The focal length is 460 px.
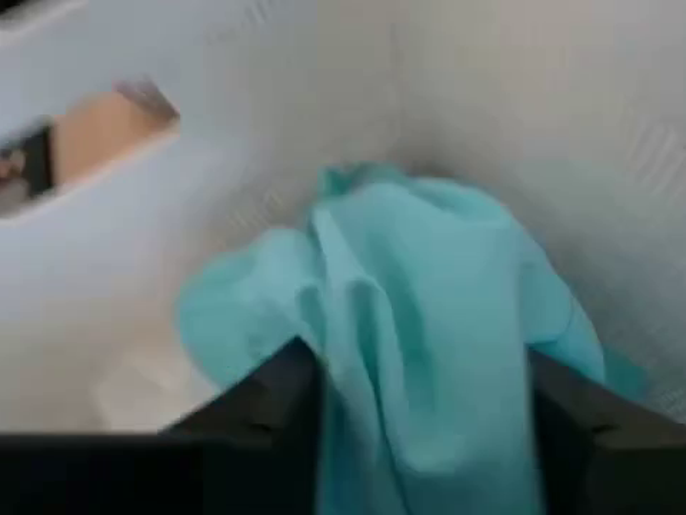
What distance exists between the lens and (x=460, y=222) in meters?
0.087

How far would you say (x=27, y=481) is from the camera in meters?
0.036

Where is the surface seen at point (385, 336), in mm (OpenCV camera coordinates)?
(7, 14, 81)

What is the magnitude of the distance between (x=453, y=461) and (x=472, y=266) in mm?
33

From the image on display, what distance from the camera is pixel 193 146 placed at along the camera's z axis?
18.2cm

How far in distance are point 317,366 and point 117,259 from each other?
0.162m

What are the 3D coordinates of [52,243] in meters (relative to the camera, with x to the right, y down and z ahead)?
(-0.116, -0.005, 0.189)

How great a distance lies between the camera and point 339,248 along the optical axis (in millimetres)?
88

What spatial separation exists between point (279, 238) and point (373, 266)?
0.92 inches

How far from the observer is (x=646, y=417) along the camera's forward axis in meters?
0.060

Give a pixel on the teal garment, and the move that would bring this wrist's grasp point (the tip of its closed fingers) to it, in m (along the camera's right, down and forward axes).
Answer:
[422,344], offset (-0.001, -0.003, -0.026)

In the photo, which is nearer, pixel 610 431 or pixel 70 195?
pixel 610 431

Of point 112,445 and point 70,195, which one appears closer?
point 112,445

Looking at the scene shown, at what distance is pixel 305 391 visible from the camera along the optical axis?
0.070 m

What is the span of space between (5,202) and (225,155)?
0.368m

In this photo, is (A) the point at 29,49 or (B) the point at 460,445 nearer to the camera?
(B) the point at 460,445

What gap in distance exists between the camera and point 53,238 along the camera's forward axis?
7.40 inches

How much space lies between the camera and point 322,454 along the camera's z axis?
8.5 centimetres
